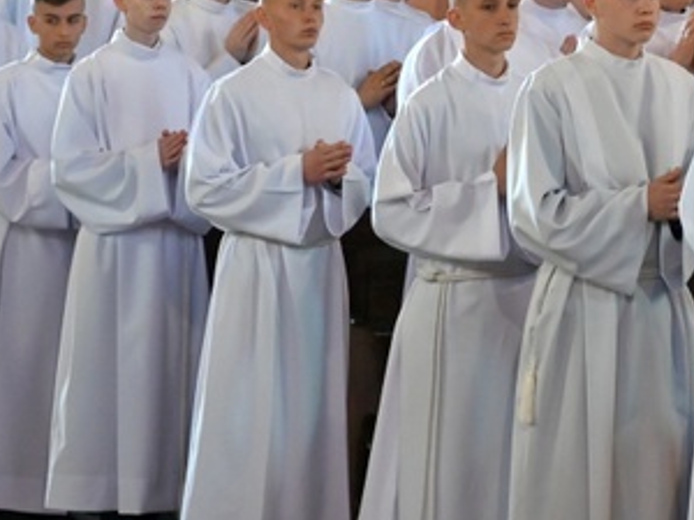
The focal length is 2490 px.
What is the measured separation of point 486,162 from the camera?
23.4 feet

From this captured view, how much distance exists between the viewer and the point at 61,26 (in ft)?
29.2

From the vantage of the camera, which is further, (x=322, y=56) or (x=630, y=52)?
(x=322, y=56)

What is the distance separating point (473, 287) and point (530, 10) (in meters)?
2.06

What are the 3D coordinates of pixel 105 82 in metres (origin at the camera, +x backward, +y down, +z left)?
(-8.58, -0.61, 0.83)

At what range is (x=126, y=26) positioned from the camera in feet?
28.6

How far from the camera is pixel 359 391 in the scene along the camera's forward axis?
8.24 metres

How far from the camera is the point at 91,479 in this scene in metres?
8.48

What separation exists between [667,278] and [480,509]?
2.95 ft

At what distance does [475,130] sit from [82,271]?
197cm

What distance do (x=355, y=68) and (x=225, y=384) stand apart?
207 centimetres

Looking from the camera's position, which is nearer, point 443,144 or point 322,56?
point 443,144

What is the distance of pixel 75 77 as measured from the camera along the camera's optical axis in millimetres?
8550

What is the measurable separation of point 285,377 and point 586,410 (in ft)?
4.40

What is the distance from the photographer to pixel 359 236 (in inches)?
328

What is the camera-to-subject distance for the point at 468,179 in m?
7.11

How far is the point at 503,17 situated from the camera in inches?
280

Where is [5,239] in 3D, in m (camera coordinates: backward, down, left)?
(-9.07, -0.08, 1.24)

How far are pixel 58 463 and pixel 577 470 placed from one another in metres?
2.45

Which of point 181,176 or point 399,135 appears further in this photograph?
point 181,176

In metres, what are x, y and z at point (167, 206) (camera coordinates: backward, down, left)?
(-8.39, -0.18, 0.60)
